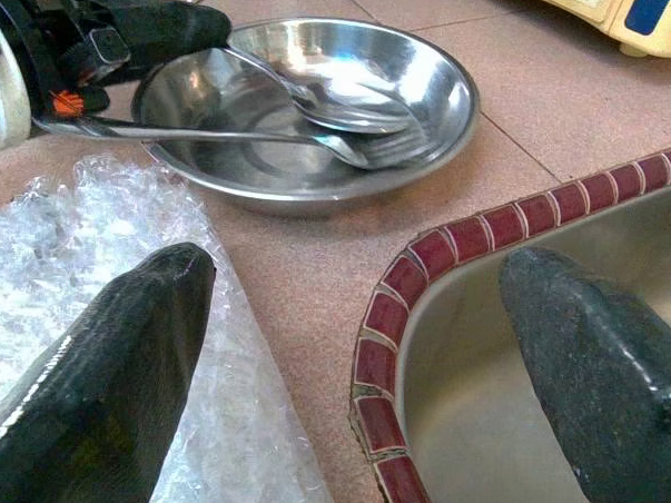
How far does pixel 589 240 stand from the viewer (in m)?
0.233

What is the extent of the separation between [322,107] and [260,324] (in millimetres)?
134

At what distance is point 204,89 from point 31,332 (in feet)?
0.510

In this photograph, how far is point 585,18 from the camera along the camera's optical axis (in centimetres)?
29.0

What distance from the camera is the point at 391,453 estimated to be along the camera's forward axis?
0.468 ft

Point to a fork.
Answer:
(209, 131)

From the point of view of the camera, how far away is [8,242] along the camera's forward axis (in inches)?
6.10

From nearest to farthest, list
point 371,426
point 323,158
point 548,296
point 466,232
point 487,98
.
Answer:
point 548,296 → point 371,426 → point 466,232 → point 323,158 → point 487,98

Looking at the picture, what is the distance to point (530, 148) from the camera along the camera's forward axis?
0.237 m

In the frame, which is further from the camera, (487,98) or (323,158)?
(487,98)

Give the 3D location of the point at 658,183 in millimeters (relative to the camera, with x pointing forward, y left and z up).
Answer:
(228, -169, 36)

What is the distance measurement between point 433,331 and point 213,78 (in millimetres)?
174

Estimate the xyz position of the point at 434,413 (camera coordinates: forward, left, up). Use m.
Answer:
(0.276, -0.061, -0.101)

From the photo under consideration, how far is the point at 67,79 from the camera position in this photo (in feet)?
0.549

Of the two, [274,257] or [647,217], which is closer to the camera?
[274,257]

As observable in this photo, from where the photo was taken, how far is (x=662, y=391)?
0.056 metres

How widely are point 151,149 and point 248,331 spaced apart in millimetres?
101

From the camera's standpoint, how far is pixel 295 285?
0.181m
